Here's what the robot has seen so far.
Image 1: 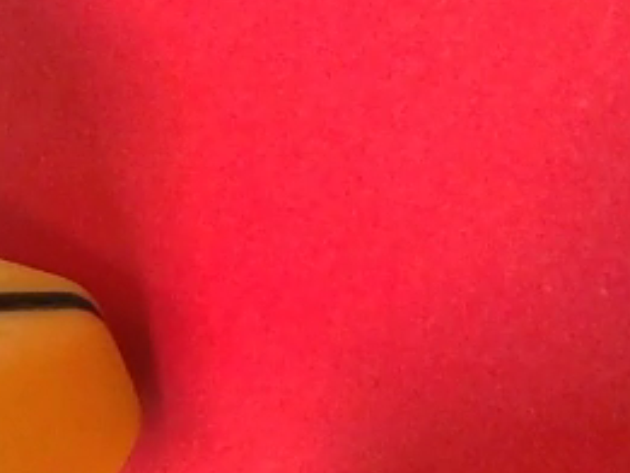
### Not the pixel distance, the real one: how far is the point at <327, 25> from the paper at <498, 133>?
Straight-line distance, the point at <327, 25> to the paper at <498, 133>: 0.7 inches.

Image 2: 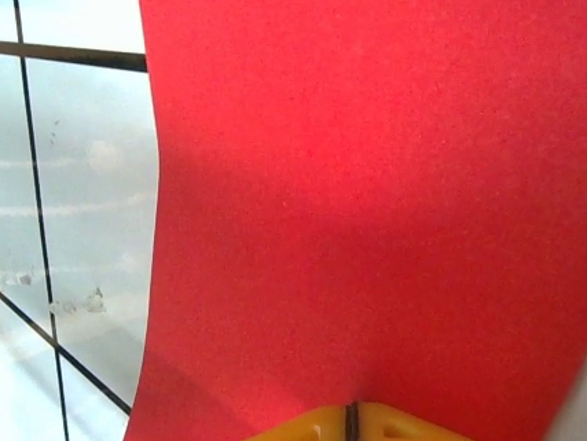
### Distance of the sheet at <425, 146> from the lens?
The distance between the lens and the sheet at <425, 146> is 2.8 inches.

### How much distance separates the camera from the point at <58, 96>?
The scene depth at the point at <58, 96> is 6.2 inches.

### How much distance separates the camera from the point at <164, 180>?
The picture puts the point at <164, 180> at a depth of 4.9 inches.

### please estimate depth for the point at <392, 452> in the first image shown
The camera's distance to the point at <392, 452> in the first image shown comes out to 3.3 inches.

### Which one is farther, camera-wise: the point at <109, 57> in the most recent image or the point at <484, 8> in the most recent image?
As for the point at <109, 57> in the most recent image and the point at <484, 8> in the most recent image, the farther away is the point at <109, 57> in the most recent image.

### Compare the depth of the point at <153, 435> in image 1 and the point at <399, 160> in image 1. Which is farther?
Between the point at <153, 435> in image 1 and the point at <399, 160> in image 1, the greater distance from the camera belongs to the point at <153, 435> in image 1.

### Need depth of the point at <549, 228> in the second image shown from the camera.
The picture puts the point at <549, 228> in the second image shown at a depth of 2.4 inches.

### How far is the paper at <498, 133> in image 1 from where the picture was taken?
The camera is separated from the paper at <498, 133> in image 1 by 2.8 inches.

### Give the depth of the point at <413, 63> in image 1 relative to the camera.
Relative to the camera, the point at <413, 63> in image 1 sits at a depth of 3.0 inches.

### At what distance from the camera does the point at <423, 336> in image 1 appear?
The distance between the lens and the point at <423, 336> in image 1 is 3.1 inches.

